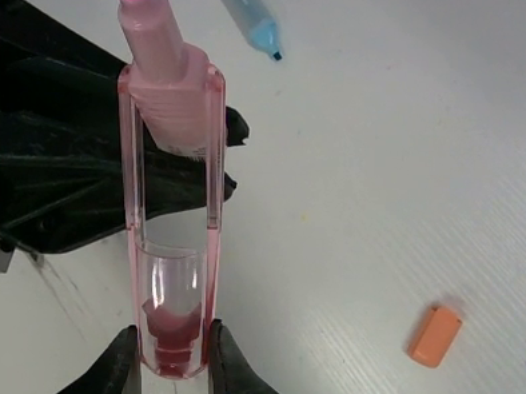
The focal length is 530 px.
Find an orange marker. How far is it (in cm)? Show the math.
Location: (441, 323)
Opposite edges: (420, 362), (449, 309)
Span in pixels = √((449 - 420)² + (362 - 309)²) = 60 px
True span ≈ 4.3 cm
Distance = focal length · true span / span in pixels = 530 · 4.3 / 60 = 38.0 cm
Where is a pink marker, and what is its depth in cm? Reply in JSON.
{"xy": [171, 88], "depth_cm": 11.8}
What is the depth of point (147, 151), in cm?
15.2
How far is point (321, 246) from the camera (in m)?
0.410
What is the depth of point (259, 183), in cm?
42.6
